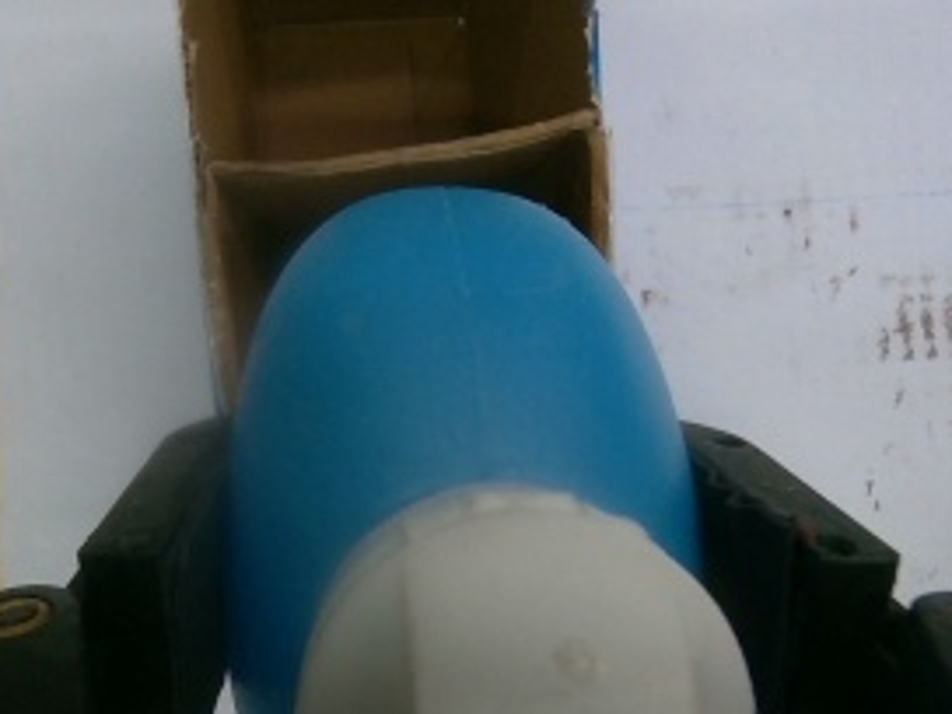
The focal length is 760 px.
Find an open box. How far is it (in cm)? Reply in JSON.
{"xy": [243, 194], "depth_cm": 19.9}
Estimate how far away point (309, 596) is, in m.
0.074
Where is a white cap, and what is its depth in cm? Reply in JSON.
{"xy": [526, 680], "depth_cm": 5.3}
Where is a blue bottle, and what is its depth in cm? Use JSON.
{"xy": [456, 383], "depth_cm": 7.6}
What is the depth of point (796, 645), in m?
0.073
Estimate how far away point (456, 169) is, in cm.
19.7
